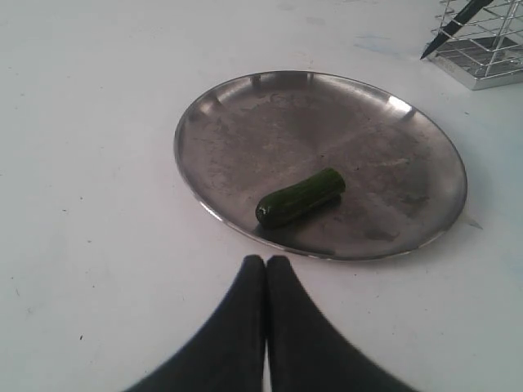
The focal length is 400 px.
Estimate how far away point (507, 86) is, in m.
0.533
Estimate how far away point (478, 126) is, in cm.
44.6
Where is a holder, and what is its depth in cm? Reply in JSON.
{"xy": [482, 46], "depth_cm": 59.3}
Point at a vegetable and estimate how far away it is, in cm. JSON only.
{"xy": [299, 198], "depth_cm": 31.3}
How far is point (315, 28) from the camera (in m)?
0.618
